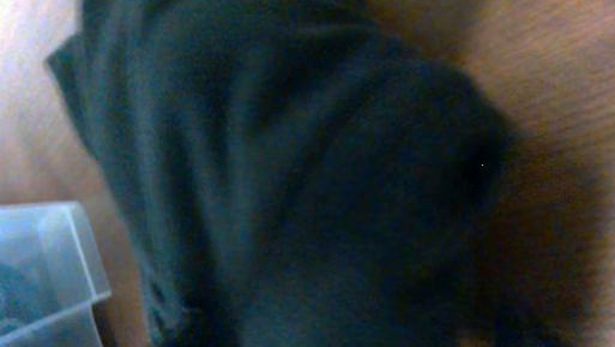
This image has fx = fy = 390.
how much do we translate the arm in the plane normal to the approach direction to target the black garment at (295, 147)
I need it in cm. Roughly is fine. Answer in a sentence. Relative to where the gripper currently aims, the black garment at (295, 147) lies 1 centimeter to the left and 5 centimeters up.
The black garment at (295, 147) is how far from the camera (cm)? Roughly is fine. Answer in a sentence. The z-distance from the camera to the black garment at (295, 147) is 7 centimeters.
